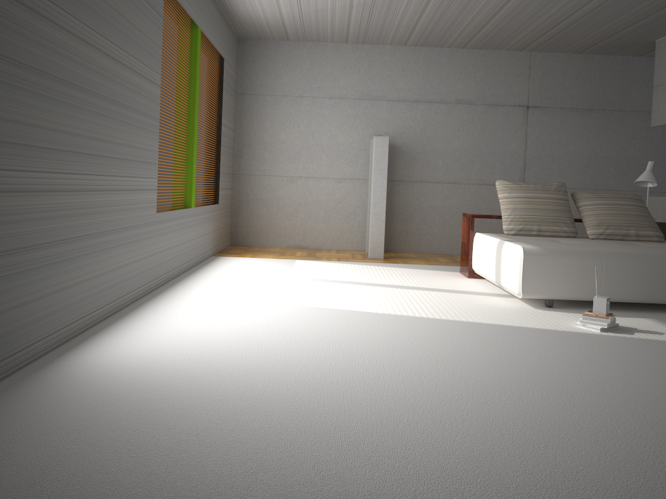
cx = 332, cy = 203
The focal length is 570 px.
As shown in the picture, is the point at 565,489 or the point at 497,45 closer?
the point at 565,489

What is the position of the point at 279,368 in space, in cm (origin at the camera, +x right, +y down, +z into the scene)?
(-28, 85, 298)

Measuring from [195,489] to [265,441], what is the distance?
0.39 metres

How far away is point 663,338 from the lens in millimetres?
3966

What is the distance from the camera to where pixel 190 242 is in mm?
6180

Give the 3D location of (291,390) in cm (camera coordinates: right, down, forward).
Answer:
(-19, 86, 265)

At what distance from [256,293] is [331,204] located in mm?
3911

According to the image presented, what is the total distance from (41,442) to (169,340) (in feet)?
4.54

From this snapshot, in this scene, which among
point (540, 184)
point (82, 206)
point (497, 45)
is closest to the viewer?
point (82, 206)

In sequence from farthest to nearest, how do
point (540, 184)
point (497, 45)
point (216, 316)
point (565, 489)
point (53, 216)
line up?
1. point (497, 45)
2. point (540, 184)
3. point (216, 316)
4. point (53, 216)
5. point (565, 489)

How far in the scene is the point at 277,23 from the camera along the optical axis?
7810 mm

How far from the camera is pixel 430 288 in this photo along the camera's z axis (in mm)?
5613

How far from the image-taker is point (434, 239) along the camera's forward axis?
8.81 meters

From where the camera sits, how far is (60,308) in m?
3.18

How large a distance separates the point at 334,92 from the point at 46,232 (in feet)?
20.4

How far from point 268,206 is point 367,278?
122 inches

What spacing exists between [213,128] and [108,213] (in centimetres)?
458

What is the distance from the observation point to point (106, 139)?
3723 mm

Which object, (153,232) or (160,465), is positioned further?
(153,232)

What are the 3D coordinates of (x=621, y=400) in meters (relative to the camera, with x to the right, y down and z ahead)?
(1.36, 0.93, 2.71)

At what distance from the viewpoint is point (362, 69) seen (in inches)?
343

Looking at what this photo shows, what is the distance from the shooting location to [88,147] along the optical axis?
346 centimetres

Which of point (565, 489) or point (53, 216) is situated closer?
point (565, 489)
